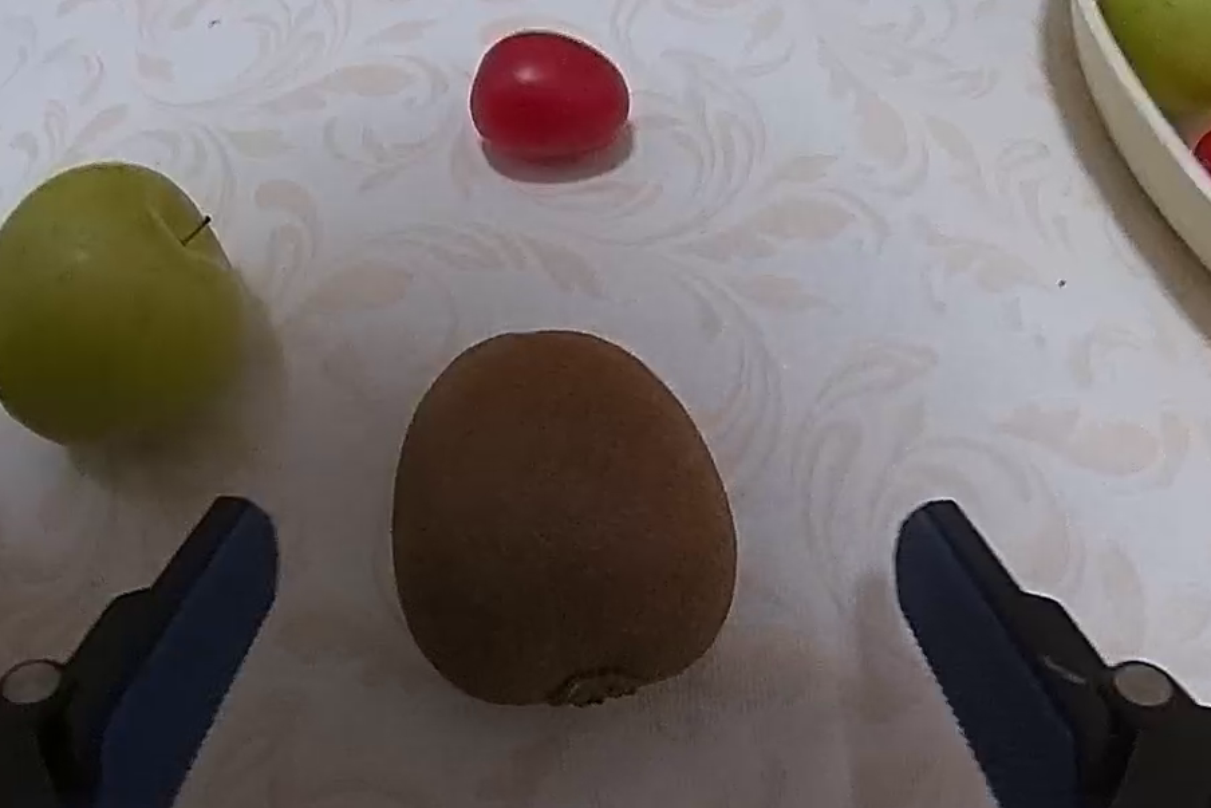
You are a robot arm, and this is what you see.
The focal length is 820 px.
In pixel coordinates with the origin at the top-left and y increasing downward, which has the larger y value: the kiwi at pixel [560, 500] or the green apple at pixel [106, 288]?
the kiwi

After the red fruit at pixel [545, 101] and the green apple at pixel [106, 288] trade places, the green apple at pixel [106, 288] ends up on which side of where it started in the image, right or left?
right

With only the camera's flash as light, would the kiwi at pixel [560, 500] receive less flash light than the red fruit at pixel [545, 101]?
no

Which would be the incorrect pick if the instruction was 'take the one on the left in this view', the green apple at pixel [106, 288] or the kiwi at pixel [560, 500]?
the kiwi

